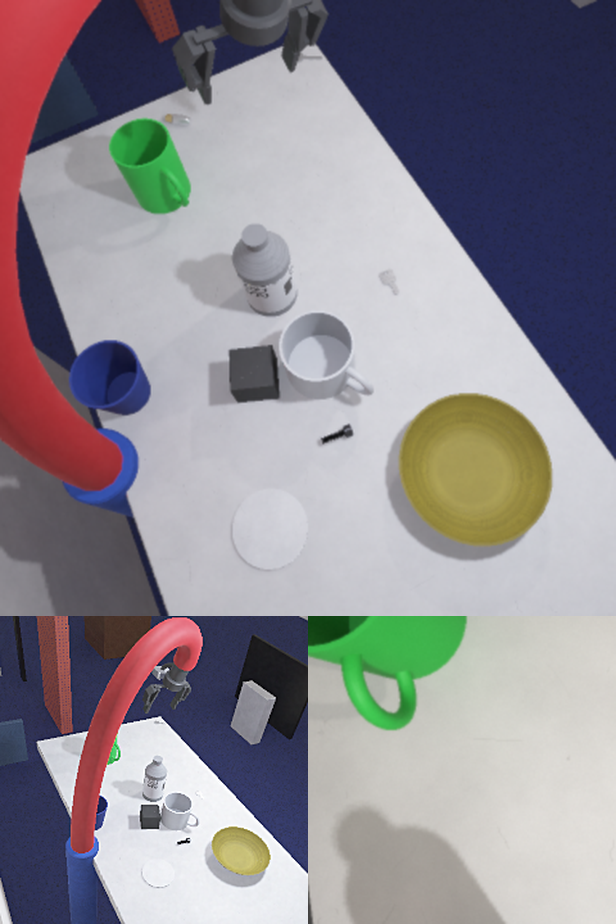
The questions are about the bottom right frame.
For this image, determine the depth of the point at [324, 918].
Approx. 38.3 cm

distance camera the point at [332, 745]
Approx. 37.6 cm

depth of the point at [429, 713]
Approx. 35.6 cm

